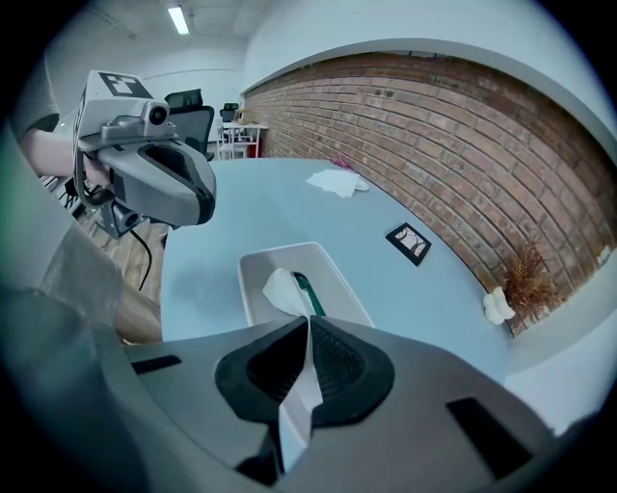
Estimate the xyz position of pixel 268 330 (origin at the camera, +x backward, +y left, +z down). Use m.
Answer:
(-0.083, 0.027, 0.054)

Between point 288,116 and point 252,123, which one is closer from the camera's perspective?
point 288,116

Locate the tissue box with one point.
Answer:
(333, 269)

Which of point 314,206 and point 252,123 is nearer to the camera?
point 314,206

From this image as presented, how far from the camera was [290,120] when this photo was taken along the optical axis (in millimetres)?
1164

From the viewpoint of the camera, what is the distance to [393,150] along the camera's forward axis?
0.538 meters

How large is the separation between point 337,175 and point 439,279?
51.0 centimetres

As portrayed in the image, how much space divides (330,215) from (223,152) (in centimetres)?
234.0

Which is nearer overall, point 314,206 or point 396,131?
point 314,206

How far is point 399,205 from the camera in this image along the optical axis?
561mm

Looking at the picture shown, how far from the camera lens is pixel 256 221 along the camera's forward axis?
320 millimetres

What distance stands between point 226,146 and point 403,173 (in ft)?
7.795

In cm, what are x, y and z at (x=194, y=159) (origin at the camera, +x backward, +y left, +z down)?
(-10.0, 10.6, -7.9)

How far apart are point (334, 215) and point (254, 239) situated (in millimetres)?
221

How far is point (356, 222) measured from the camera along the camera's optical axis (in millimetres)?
393

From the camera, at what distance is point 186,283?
0.635ft

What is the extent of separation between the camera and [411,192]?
533 mm

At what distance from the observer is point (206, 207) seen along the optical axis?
0.268 feet
